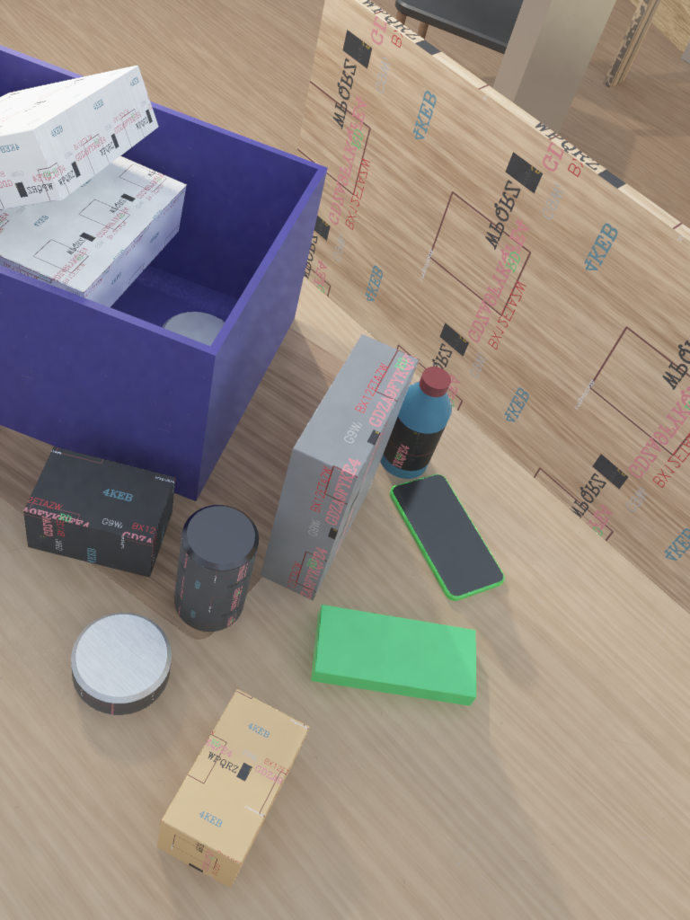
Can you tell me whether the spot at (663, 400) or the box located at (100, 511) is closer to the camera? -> Of the spot at (663, 400) and the box located at (100, 511), the camera is closer to the box located at (100, 511).
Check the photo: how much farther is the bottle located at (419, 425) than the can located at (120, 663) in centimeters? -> Along the depth axis, the bottle located at (419, 425) lies beyond the can located at (120, 663) by 15.5 cm.
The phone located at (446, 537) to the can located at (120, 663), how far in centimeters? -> Measured in 3D, the distance from the phone located at (446, 537) to the can located at (120, 663) is 36.2 cm.
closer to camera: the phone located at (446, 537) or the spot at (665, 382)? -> Of the phone located at (446, 537) and the spot at (665, 382), the camera is closer to the phone located at (446, 537).
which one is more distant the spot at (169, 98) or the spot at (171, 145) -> From the camera's viewpoint, the farther of the spot at (169, 98) and the spot at (171, 145) is the spot at (169, 98).
